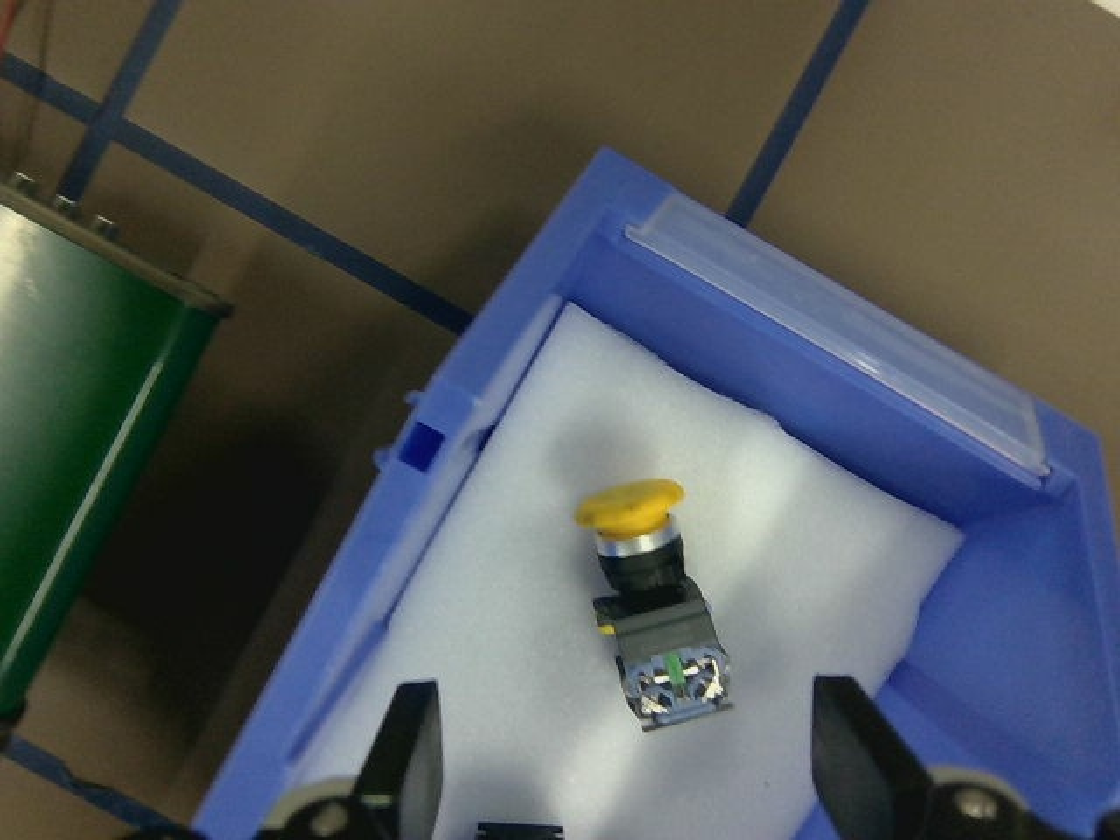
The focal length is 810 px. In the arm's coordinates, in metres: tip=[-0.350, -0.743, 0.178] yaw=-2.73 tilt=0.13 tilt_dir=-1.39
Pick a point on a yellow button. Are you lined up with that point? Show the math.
Yellow button: at (627, 511)
Going straight down, the gripper lands at: (585, 584)
Gap right in the picture ≈ 0.015 m
Gap up in the picture ≈ 0.031 m
Picture right, in the arm's axes = (cos(yaw), sin(yaw)) = (cos(-2.73), sin(-2.73)) = (-0.916, -0.400)
Picture up, in the arm's axes = (-sin(yaw), cos(yaw)) = (0.400, -0.916)
Move = gap right × picture right + gap up × picture up = 0.015 × (-0.916, -0.400) + 0.031 × (0.400, -0.916) = (-0.001, -0.034) m
Goal = tip + move = (-0.350, -0.743) + (-0.001, -0.034) = (-0.351, -0.777) m
Distance to move = √((-0.001)² + (-0.034)²) = 0.034 m
Lined up (within 0.02 m)? 0.034 ≥ 0.02, so no
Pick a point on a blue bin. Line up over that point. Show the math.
Blue bin: at (1005, 683)
Going straight down, the gripper lands at: (585, 584)
Gap right in the picture ≈ 0.135 m
Gap up in the picture ≈ -0.026 m
Picture right, in the arm's axes = (cos(yaw), sin(yaw)) = (cos(-2.73), sin(-2.73)) = (-0.916, -0.400)
Picture up, in the arm's axes = (-sin(yaw), cos(yaw)) = (0.400, -0.916)
Move = gap right × picture right + gap up × picture up = 0.135 × (-0.916, -0.400) + (-0.026) × (0.400, -0.916) = (-0.134, -0.030) m
Goal = tip + move = (-0.350, -0.743) + (-0.134, -0.030) = (-0.484, -0.773) m
Distance to move = √((-0.134)² + (-0.030)²) = 0.137 m
Lined up before moving (within 0.02 m)? 0.137 ≥ 0.02, so no
